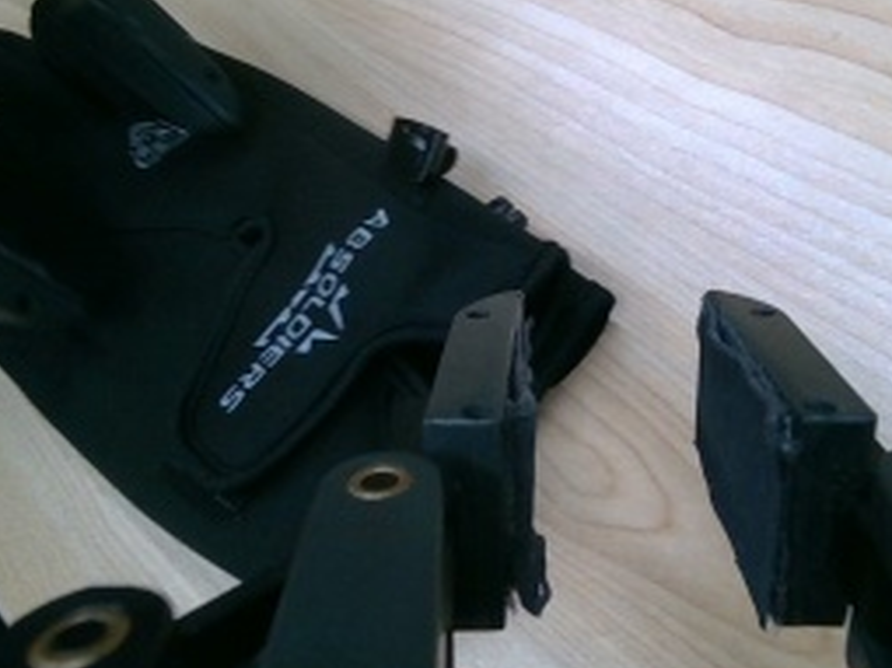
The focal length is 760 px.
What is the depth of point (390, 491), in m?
0.070
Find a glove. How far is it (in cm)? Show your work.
Pixel: (274, 257)
Edges: (56, 424), (341, 120)
Span in pixels = sqrt((341 - 56)^2 + (424 - 120)^2) = 417 px
True span: about 9.6 cm
Depth = focal length * true span / span in pixels = 760 * 9.6 / 417 = 17.5 cm
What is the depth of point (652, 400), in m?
0.165
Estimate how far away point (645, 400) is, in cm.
16.6
